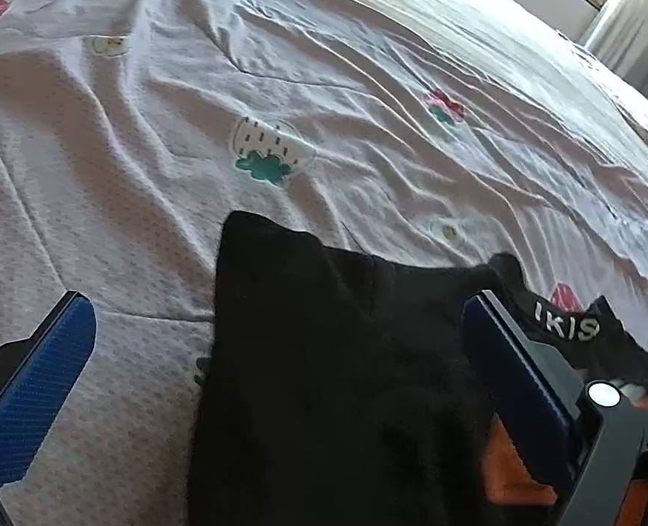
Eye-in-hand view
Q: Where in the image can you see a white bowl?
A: I don't see a white bowl.
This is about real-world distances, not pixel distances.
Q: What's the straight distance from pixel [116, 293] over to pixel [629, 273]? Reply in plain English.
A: 517 millimetres
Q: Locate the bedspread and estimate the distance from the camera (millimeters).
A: [54, 116], 227 millimetres
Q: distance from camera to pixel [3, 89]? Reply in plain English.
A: Around 213 millimetres.
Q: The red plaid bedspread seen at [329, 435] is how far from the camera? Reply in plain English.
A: I don't see a red plaid bedspread.
